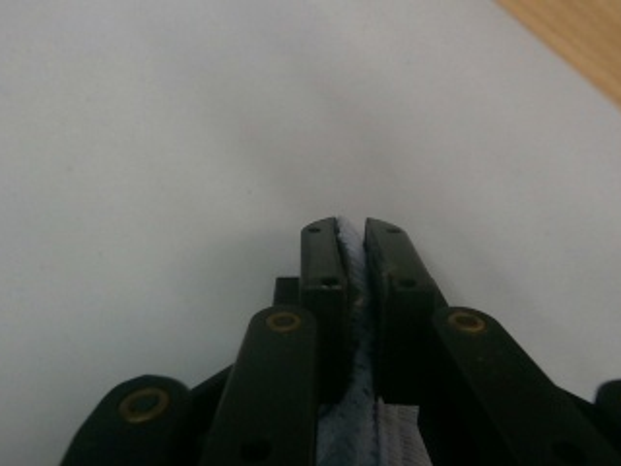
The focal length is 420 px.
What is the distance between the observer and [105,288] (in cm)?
11.4

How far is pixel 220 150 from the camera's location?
5.05 inches

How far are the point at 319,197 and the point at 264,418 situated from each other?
83mm

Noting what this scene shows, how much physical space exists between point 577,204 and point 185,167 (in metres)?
0.124

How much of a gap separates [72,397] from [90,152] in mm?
68

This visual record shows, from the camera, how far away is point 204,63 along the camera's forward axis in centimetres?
13.6

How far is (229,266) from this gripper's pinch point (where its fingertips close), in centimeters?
3.2

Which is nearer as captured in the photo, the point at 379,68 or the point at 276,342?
the point at 276,342

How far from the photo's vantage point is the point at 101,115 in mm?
128

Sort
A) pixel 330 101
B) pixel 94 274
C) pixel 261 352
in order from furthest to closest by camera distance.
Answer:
1. pixel 330 101
2. pixel 94 274
3. pixel 261 352

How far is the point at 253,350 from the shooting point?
66 mm

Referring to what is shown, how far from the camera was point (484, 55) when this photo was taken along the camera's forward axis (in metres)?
0.148

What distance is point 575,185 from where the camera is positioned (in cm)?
13.8

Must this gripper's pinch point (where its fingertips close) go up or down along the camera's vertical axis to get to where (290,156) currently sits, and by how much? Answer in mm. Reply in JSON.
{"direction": "up", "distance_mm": 30}

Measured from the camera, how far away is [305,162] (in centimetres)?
13.0

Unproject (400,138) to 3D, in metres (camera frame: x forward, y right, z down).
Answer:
(0.136, 0.029, -0.030)

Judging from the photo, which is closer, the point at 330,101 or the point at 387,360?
the point at 387,360

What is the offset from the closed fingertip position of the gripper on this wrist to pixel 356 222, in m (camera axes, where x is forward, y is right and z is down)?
(0.013, 0.005, -0.010)

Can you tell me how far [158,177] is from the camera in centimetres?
12.4

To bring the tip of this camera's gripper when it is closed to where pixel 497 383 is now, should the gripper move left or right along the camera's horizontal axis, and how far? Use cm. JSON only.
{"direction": "right", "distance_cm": 1.7}

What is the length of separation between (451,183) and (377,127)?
2.9 centimetres

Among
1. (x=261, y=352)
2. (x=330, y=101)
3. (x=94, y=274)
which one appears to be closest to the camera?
(x=261, y=352)

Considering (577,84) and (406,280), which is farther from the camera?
(577,84)

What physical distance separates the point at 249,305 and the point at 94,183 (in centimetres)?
5.8

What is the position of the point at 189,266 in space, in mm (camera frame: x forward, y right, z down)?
(118, -34, 10)

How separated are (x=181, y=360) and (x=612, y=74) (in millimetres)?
201

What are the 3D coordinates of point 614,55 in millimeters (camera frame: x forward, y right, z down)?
(180, 130, -76)
